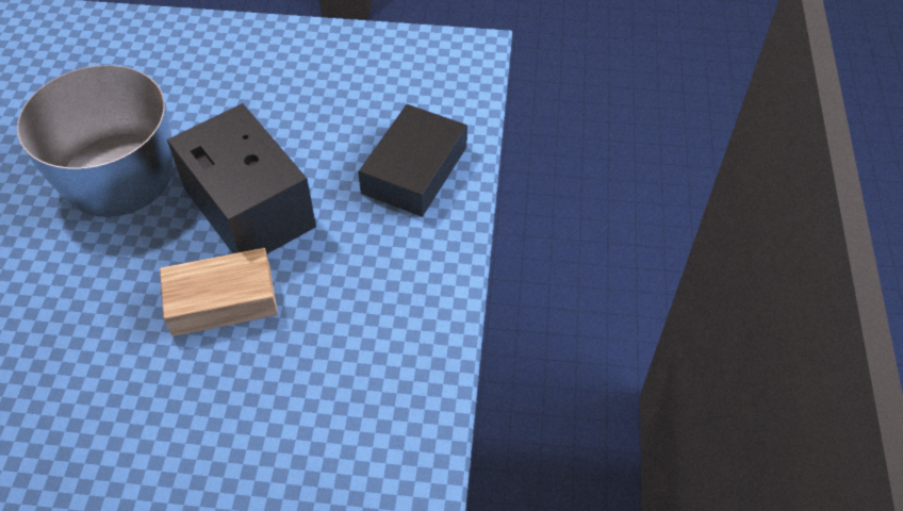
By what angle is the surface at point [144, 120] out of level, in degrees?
78°.

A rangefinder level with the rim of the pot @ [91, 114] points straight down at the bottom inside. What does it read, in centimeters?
8 centimeters.

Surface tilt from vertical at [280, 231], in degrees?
0°.

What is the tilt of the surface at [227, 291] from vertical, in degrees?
90°.

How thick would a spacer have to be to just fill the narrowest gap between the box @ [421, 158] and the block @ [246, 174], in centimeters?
6 centimeters.

